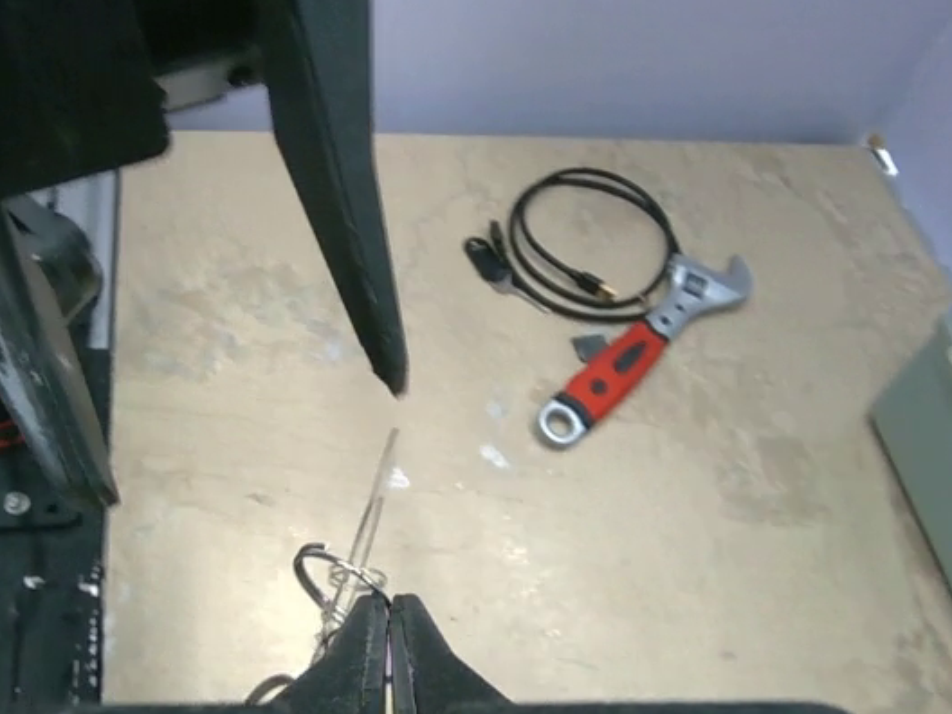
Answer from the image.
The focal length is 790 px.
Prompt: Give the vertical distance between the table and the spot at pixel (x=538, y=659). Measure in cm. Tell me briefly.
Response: It's 0.0 centimetres up.

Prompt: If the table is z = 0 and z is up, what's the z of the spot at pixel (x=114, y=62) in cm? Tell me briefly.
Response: Its height is 34.9 centimetres.

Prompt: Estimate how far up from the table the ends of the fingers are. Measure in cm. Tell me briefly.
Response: The drop is 30.9 centimetres.

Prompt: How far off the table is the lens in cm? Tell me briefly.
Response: The camera is at 44.9 centimetres.

